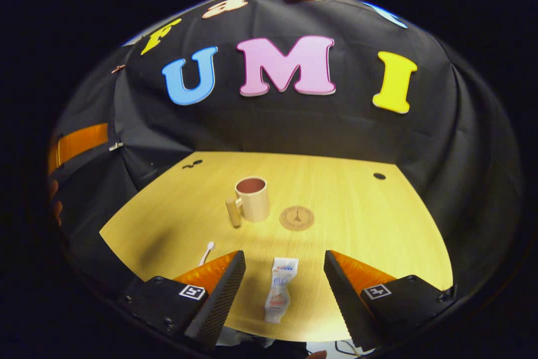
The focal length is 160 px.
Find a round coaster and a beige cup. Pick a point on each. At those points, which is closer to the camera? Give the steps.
Round coaster: pixel (297, 218), depth ≈ 38.9 cm
Beige cup: pixel (251, 199), depth ≈ 34.2 cm
Comparison: 34.2 < 38.9
Closer to the camera: beige cup
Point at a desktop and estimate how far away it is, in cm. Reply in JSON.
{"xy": [372, 235], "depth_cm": 32.1}
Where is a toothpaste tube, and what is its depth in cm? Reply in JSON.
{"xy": [278, 290], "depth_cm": 22.2}
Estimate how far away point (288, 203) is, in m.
0.443
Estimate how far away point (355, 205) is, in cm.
41.6
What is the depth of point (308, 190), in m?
0.490
